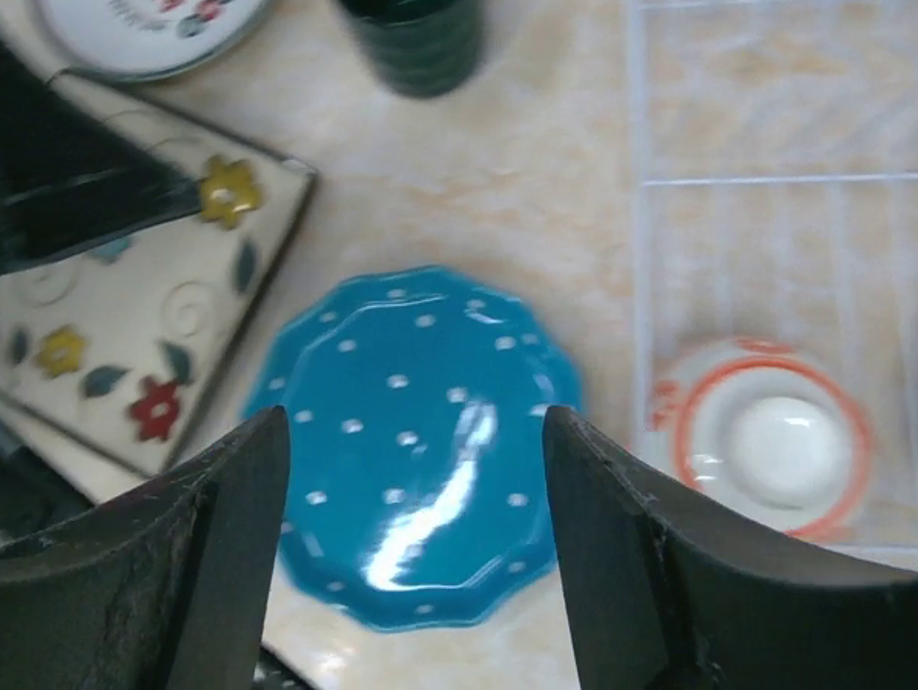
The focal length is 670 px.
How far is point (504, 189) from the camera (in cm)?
40.6
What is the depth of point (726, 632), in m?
0.060
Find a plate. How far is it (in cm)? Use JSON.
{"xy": [418, 371], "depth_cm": 38.5}
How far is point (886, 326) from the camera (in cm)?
35.9
